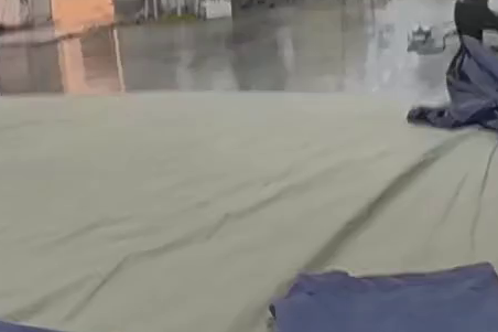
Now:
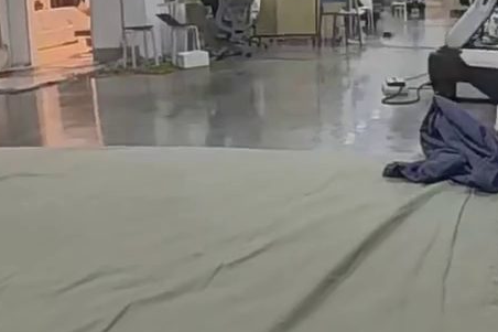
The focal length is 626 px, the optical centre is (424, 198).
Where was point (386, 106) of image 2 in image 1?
[411, 54]
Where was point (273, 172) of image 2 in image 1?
[291, 118]
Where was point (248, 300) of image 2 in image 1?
[257, 253]
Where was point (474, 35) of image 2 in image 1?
out of view
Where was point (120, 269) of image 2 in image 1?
[121, 220]
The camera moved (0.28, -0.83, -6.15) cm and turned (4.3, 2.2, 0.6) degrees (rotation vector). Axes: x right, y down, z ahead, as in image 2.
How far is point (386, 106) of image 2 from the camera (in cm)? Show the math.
Match in image 1: (411, 54)
Lens distortion: small
Corrected for the turn = (411, 54) rotated by (-4.3, -2.2, -0.6) degrees = (386, 103)
Parallax in y = 103 - 106 = -3 px, too small to triangulate
Depth ≈ 436.6 cm
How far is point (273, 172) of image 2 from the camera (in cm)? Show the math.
Match in image 1: (291, 118)
Lens distortion: small
Corrected for the turn = (291, 118) rotated by (-4.3, -2.2, -0.6) degrees = (266, 166)
Parallax in x = 266 - 273 = -7 px, too small to triangulate
Depth ≈ 106.6 cm
